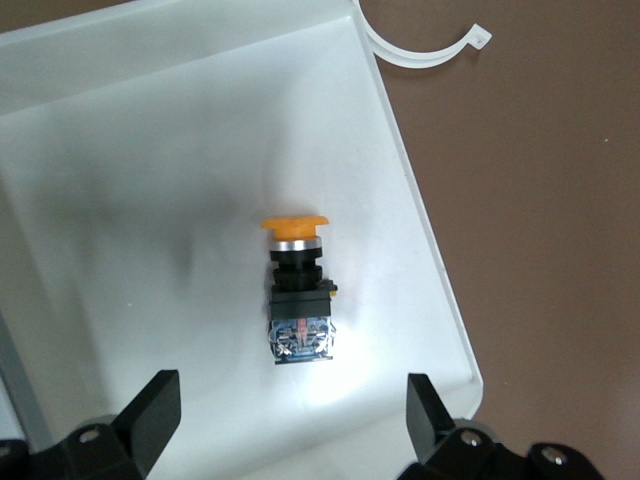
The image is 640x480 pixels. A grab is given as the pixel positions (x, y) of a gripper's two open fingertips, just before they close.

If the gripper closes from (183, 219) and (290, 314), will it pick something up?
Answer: No

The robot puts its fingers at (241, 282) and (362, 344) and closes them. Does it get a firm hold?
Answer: Yes

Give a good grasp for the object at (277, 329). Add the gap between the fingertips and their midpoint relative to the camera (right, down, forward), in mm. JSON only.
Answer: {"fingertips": [[251, 290], [351, 281]], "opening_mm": 62, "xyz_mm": [-12, 27, 237]}

